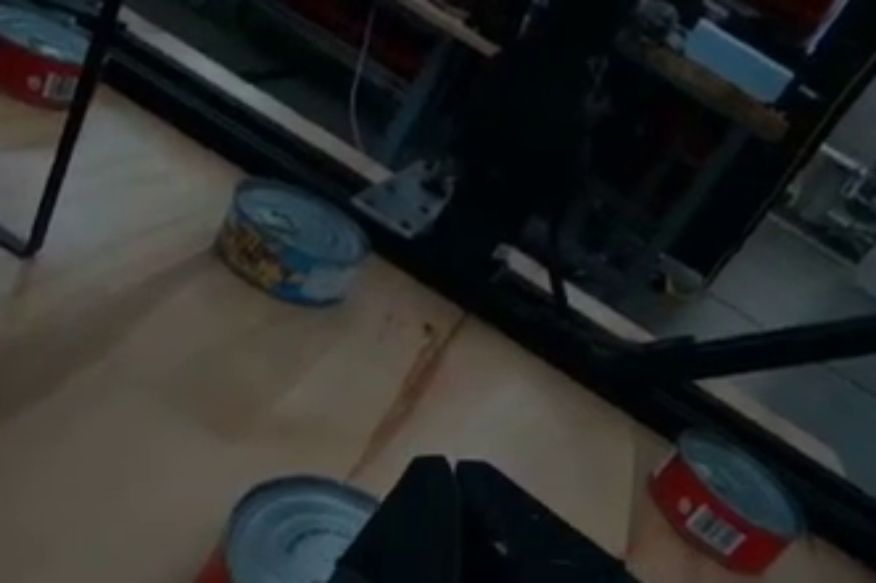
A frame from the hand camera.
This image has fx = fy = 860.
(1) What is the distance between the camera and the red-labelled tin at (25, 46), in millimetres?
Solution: 517
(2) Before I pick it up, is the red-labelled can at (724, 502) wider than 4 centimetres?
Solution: yes
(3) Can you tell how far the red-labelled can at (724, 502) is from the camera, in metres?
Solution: 0.468
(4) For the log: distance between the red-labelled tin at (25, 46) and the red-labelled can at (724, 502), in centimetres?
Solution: 48.8
